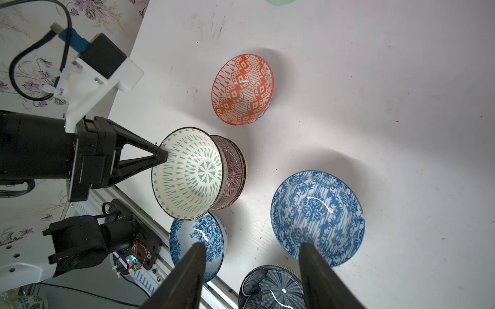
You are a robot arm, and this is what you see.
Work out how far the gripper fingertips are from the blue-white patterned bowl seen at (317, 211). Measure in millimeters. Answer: 211 millimeters
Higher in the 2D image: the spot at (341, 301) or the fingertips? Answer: the fingertips
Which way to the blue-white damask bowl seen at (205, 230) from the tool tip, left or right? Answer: left
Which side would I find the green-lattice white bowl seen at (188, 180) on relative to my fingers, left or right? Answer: left
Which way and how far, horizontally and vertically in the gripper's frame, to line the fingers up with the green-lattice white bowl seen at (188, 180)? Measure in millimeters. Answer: 98 millimeters left, 73 millimeters down
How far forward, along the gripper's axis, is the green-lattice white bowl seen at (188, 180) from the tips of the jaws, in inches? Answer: 6.6 inches
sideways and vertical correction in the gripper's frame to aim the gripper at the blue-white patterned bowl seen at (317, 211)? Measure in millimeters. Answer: 107 millimeters right, 110 millimeters down
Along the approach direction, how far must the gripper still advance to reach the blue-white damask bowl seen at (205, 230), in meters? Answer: 0.183 meters
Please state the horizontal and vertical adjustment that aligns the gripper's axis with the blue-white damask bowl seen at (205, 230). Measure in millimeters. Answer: 88 millimeters left, 194 millimeters down
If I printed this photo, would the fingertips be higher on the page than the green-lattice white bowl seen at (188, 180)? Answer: no
